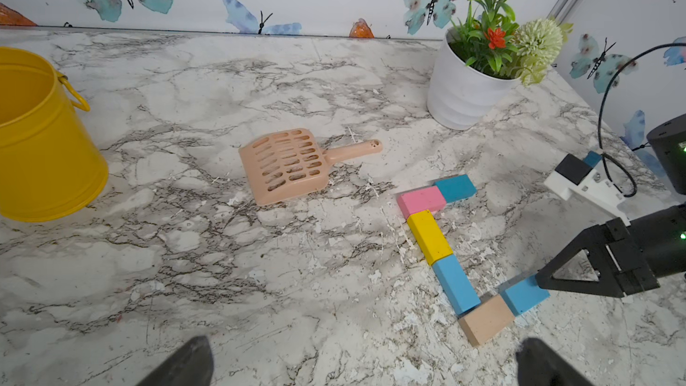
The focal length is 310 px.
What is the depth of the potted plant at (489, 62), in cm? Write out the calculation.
Physical size ~ 13.3 cm
Opposite edges: (446, 36), (524, 84)
Size in pixels = sqrt((524 - 446)**2 + (84 - 36)**2) = 92 px
Depth = focal length * physical size / size in pixels = 310 * 13.3 / 92 = 44.8 cm
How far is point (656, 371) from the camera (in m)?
0.36
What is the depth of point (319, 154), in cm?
39.1
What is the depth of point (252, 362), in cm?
27.2
